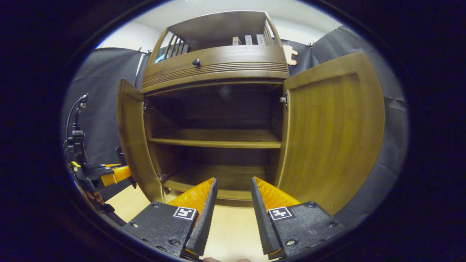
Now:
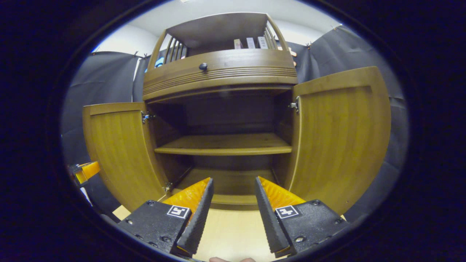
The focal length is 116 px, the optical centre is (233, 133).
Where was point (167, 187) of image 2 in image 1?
[160, 178]
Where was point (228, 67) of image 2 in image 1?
[221, 62]
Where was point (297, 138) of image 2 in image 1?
[286, 133]
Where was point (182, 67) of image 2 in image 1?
[180, 62]
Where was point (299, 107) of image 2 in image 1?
[288, 101]
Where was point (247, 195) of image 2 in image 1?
[237, 190]
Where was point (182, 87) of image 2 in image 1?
[178, 81]
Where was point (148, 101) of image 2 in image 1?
[146, 94]
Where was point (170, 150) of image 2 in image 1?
[164, 141]
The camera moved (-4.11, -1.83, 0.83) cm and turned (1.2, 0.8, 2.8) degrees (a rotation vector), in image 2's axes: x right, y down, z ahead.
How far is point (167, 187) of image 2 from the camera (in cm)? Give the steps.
In image 1: (160, 178)
Lens distortion: too large to triangulate
Depth by eye ≈ 44.9 cm
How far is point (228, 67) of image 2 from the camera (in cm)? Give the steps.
In image 1: (221, 62)
Lens distortion: too large to triangulate
Depth by eye ≈ 30.2 cm
